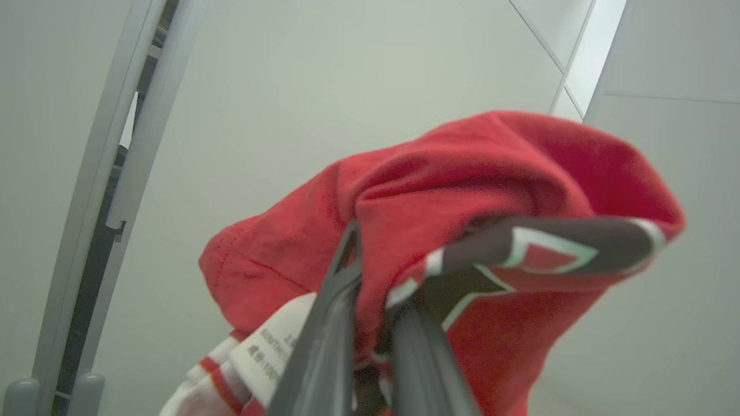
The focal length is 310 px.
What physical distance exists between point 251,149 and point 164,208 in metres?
0.160

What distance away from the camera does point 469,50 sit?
30.21 inches

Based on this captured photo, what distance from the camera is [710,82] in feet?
2.140

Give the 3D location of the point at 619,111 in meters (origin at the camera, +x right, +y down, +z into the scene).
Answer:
(0.646, -0.250, 0.768)

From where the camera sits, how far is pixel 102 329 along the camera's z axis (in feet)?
1.533

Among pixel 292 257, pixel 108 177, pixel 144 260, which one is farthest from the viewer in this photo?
pixel 144 260

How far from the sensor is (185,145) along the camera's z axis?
46.3 centimetres

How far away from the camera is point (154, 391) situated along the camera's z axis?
21.47 inches

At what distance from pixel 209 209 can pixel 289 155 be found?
0.539ft

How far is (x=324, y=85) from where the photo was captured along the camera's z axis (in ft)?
1.858

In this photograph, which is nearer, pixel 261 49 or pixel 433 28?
pixel 261 49

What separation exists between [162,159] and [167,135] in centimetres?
3.7

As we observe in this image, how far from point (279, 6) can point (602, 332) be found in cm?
96.7

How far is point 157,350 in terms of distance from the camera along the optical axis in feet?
1.732

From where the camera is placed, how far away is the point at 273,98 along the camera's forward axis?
520 mm

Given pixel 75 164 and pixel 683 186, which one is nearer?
pixel 75 164

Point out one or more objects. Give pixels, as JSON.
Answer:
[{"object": "red jersey", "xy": [479, 177]}]

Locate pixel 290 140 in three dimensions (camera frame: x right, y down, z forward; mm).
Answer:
(-143, -123, 560)
